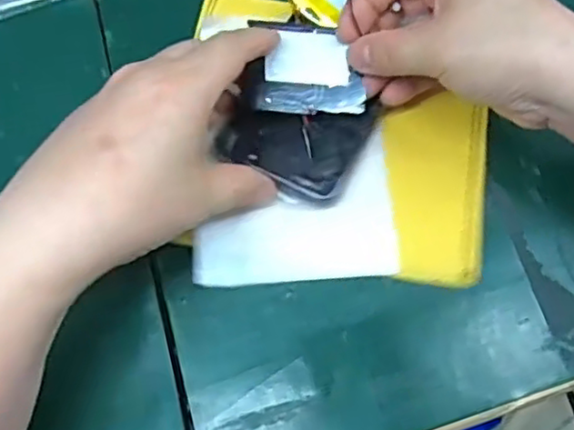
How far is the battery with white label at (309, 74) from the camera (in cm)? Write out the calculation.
Endpoints: (257, 99), (367, 99)
Physical span ≈ 5.7 cm
Apparent span = 367 - 257 = 110 px
Focal length ≈ 650 px
Distance from the camera = focal length · physical span / apparent span = 650 · 5.7 / 110 = 33.7 cm
